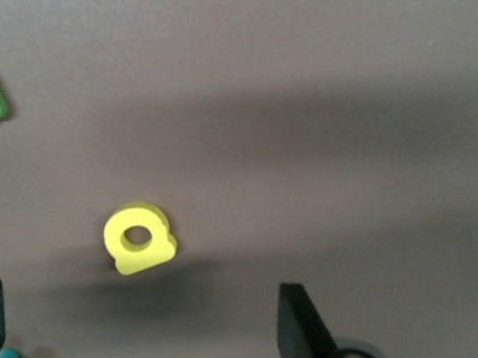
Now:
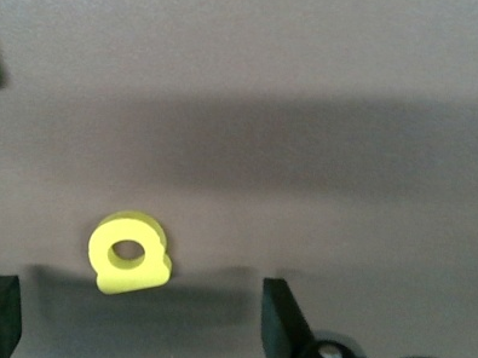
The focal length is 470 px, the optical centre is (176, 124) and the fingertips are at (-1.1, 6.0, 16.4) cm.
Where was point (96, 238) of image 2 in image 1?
[109, 228]
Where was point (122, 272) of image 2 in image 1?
[135, 254]
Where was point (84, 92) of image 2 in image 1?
[80, 110]
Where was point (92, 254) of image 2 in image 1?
[107, 241]
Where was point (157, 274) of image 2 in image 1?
[164, 252]
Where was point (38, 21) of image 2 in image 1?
[32, 58]
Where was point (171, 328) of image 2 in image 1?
[183, 297]
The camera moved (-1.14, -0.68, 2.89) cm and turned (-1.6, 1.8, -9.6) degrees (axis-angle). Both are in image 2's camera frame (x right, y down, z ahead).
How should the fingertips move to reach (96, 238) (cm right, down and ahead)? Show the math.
In image 1: (109, 228)
Lens distortion: small
Corrected for the turn = (109, 228) rotated by (1.6, -1.8, 9.6) degrees = (79, 201)
Parallax in y = 201 - 238 = -37 px
Pixels from centre = 201 - 124 = 77 px
Depth = (focal length * move down - pixels from centre * move ahead) / parallax = (470 * (-0.68) - 77 * 2.89) / (-37) = (-319.6 - 222.53) / (-37) = -542.13 / (-37) = 14.7 cm
Right of the camera = (x - centre x) * depth / focal length = (96 - 176) * 14.7 / 470 = -2.5 cm
Down from the camera = (y - centre y) * depth / focal length = (238 - 124) * 14.7 / 470 = 3.6 cm
From the fingertips = (right, down, depth) - fingertips = (-2.5, 3.6, 14.7) - (-1.1, 6.0, 16.4) = (-1.4, -2.4, -1.7) cm
Between the fingers? no
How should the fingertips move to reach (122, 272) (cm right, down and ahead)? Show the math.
In image 1: (135, 254)
Lens distortion: small
Corrected for the turn = (135, 254) rotated by (1.6, -1.8, 9.6) degrees = (101, 231)
Parallax in y = 231 - 272 = -41 px
Pixels from centre = 231 - 124 = 107 px
Depth = (focal length * move down - pixels from centre * move ahead) / parallax = (470 * (-0.68) - 107 * 2.89) / (-41) = (-319.6 - 309.23) / (-41) = -628.83 / (-41) = 15.3 cm
Right of the camera = (x - centre x) * depth / focal length = (122 - 176) * 15.3 / 470 = -1.8 cm
Down from the camera = (y - centre y) * depth / focal length = (272 - 124) * 15.3 / 470 = 4.8 cm
From the fingertips = (right, down, depth) - fingertips = (-1.8, 4.8, 15.3) - (-1.1, 6.0, 16.4) = (-0.7, -1.2, -1.1) cm
Between the fingers? maybe
